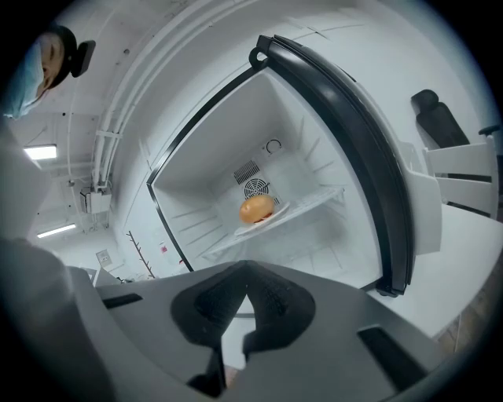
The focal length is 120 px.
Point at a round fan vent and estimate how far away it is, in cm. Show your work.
Position in the image: (255, 188)
Edge pixels: (245, 190), (268, 183)
Span in the image = √((268 − 245)² + (190 − 183)²) = 24 px
Actual span ≈ 8.0 cm
Distance = focal length × actual span / span in the image = 120 × 8.0 / 24 = 40.0 cm
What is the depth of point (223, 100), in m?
0.164
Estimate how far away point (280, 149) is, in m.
0.338
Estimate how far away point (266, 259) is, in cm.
40.8
